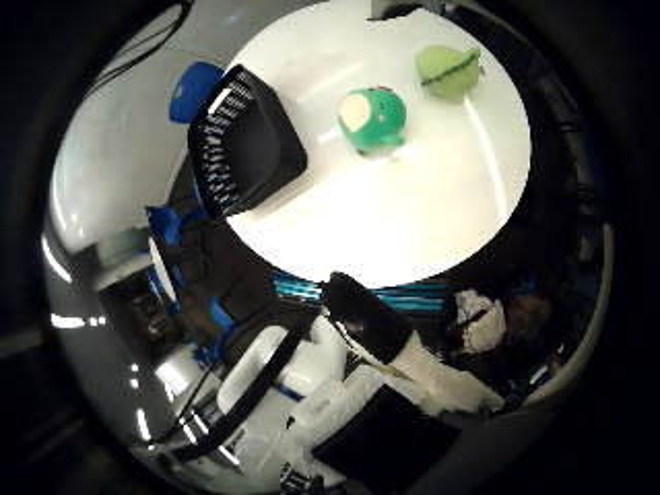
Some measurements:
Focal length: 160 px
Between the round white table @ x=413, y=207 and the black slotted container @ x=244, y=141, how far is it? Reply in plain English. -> The direct distance between the black slotted container @ x=244, y=141 and the round white table @ x=413, y=207 works out to 0.512 m.
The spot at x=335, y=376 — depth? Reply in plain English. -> The spot at x=335, y=376 has a depth from the camera of 0.213 m.
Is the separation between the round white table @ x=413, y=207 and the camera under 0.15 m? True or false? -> False.
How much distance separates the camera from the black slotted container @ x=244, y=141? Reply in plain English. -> The black slotted container @ x=244, y=141 is at a depth of 0.393 m.
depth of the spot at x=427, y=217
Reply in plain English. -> The depth of the spot at x=427, y=217 is 0.293 m.
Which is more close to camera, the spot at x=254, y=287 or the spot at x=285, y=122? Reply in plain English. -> For the spot at x=254, y=287 versus the spot at x=285, y=122, closer to the camera is the spot at x=285, y=122.
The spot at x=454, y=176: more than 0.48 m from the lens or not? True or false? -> False.
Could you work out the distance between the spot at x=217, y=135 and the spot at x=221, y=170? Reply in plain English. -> In the real scene, the spot at x=217, y=135 and the spot at x=221, y=170 are separated by 0.147 m, point to point.
